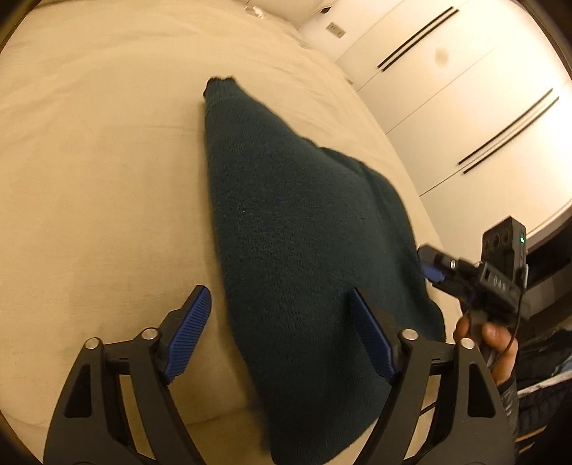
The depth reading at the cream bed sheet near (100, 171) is 13.1 cm.
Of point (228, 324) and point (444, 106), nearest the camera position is point (228, 324).
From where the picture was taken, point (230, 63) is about 33.0 cm away.
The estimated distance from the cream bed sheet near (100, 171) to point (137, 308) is 11.4 cm.
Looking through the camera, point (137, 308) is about 11.4 cm away.
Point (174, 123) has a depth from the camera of 19.6 cm.
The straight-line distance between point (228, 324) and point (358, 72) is 223.3 cm.
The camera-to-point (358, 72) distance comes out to 158.5 cm.
